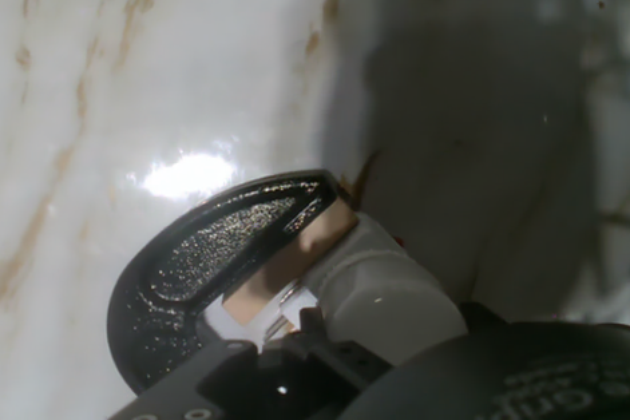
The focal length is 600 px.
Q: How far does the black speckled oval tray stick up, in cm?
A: 1.9 cm
